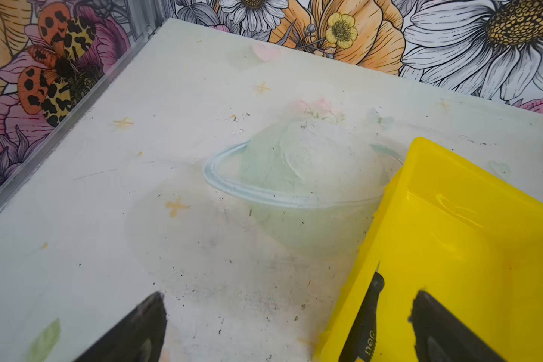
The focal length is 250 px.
> Give me the side offset to the pink heart, measured from the fingertips.
3.9 cm to the left
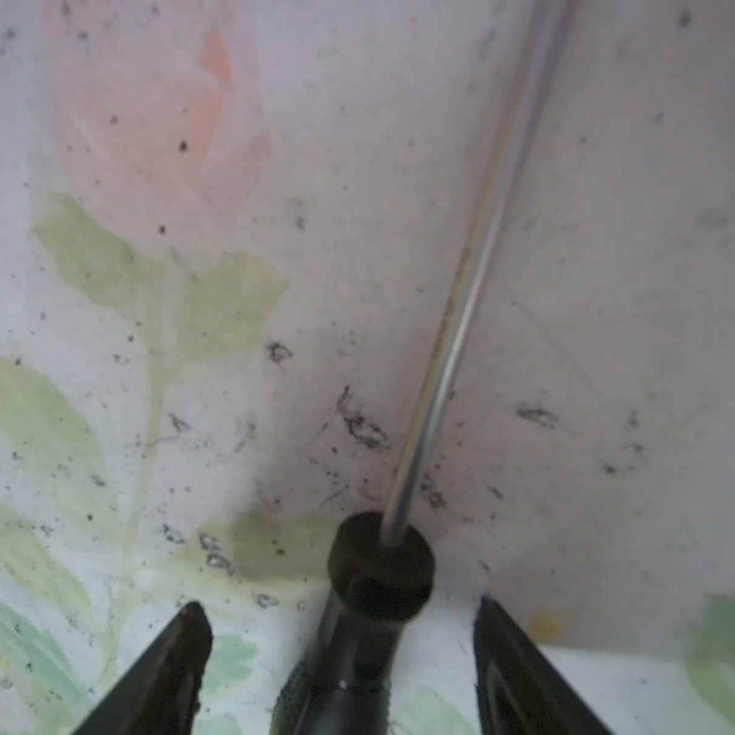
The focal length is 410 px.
> Give me the side offset to the screwdriver, measured from the fingertips.
0.9 cm to the right
